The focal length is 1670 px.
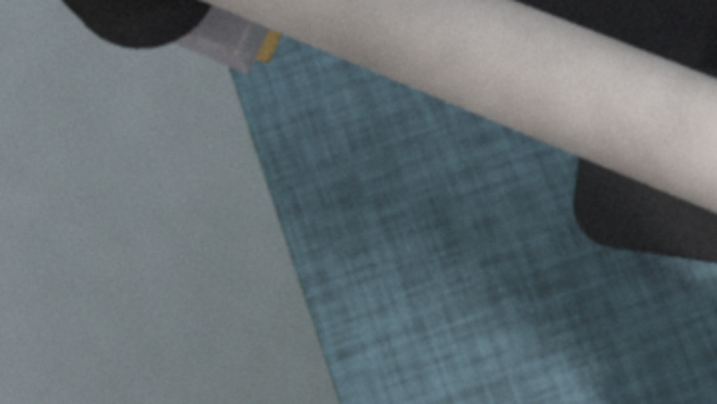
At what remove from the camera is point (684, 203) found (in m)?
0.978

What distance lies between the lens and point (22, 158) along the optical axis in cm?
178.7

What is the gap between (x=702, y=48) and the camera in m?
0.881

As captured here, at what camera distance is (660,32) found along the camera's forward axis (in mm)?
870
